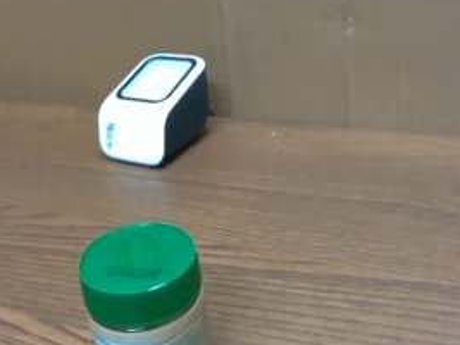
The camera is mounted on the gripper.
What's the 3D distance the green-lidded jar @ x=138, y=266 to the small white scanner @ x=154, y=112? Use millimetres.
The distance is about 299 mm.
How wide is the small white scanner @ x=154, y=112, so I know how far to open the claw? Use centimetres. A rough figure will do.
12 cm
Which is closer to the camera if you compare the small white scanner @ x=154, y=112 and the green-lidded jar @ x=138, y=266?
The green-lidded jar is nearer.
